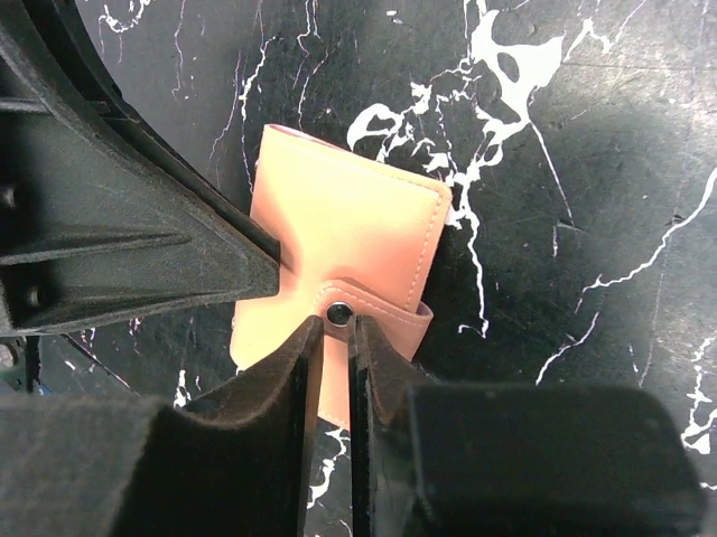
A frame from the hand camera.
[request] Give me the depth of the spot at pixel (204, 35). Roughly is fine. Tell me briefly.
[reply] Around 180 mm.
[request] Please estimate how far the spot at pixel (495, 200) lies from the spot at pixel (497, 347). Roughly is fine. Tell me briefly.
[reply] Best guess: 52 mm.
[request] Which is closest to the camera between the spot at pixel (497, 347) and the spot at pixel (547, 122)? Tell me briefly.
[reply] the spot at pixel (547, 122)
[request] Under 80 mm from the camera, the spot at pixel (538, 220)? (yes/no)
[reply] No.
